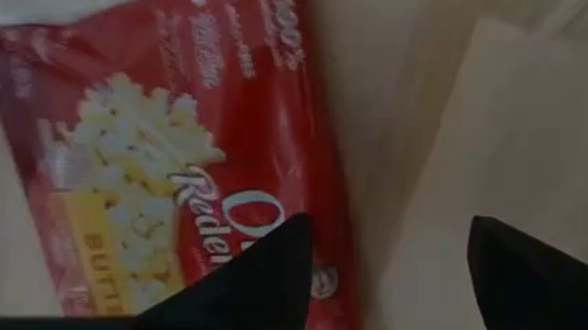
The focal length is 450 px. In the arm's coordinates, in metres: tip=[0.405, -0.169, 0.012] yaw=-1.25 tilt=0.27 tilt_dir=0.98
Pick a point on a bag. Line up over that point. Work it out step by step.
Bag: at (162, 141)
Going straight down, the gripper lands at: (400, 219)
Gap right in the picture ≈ -0.062 m
Gap up in the picture ≈ 0.023 m
Picture right, in the arm's axes = (cos(yaw), sin(yaw)) = (cos(-1.25), sin(-1.25)) = (0.315, -0.949)
Picture up, in the arm's axes = (-sin(yaw), cos(yaw)) = (0.949, 0.315)
Move = gap right × picture right + gap up × picture up = -0.062 × (0.315, -0.949) + 0.023 × (0.949, 0.315) = (0.002, 0.066) m
Goal = tip + move = (0.405, -0.169) + (0.002, 0.066) = (0.407, -0.103) m
Distance to move = √(0.002² + 0.066²) = 0.066 m
Lined up already (within 0.02 m)? 0.066 ≥ 0.02, so no
